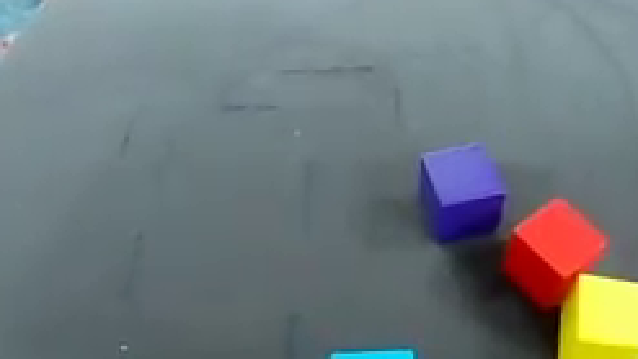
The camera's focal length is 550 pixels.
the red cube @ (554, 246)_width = 4.0 cm
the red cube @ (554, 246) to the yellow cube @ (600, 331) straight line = 4.1 cm
